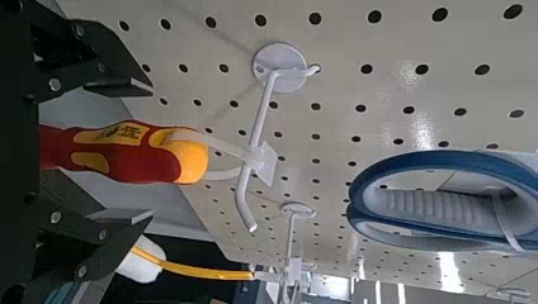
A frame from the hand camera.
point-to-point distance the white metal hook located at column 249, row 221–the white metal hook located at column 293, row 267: 17.5 centimeters
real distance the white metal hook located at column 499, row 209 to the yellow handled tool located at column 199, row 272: 24.5 centimeters
